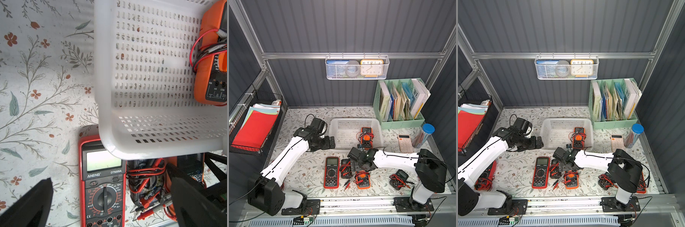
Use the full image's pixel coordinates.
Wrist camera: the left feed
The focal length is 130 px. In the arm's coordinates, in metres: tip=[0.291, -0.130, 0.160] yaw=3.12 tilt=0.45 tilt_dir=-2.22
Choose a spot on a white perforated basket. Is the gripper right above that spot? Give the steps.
White perforated basket: at (145, 122)
Where the gripper would land: (89, 136)
Offset right in the picture ~ 0.097 m
Offset up in the picture ~ 0.021 m
Picture right, in the arm's axes = (cos(yaw), sin(yaw)) = (cos(3.12), sin(3.12)) = (-1.000, 0.022)
Picture up, in the arm's axes = (-sin(yaw), cos(yaw)) = (-0.022, -1.000)
Move = offset right * picture right + offset up * picture up = 0.097 * (-1.000, 0.022) + 0.021 * (-0.022, -1.000) = (-0.097, -0.019) m
Goal = tip + move = (0.291, -0.130) + (-0.097, -0.019) = (0.194, -0.149) m
Distance to move = sqrt((-0.097)**2 + (-0.019)**2) = 0.099 m
Lined up (within 0.02 m)? 0.099 >= 0.02, so no
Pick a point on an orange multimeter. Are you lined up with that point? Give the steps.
Orange multimeter: at (219, 59)
Where the gripper would land: (89, 136)
Offset right in the picture ~ 0.243 m
Offset up in the picture ~ 0.129 m
Picture right, in the arm's axes = (cos(yaw), sin(yaw)) = (cos(3.12), sin(3.12)) = (-1.000, 0.022)
Picture up, in the arm's axes = (-sin(yaw), cos(yaw)) = (-0.022, -1.000)
Move = offset right * picture right + offset up * picture up = 0.243 * (-1.000, 0.022) + 0.129 * (-0.022, -1.000) = (-0.246, -0.124) m
Goal = tip + move = (0.291, -0.130) + (-0.246, -0.124) = (0.045, -0.254) m
Distance to move = sqrt((-0.246)**2 + (-0.124)**2) = 0.275 m
Lined up (within 0.02 m)? 0.275 >= 0.02, so no
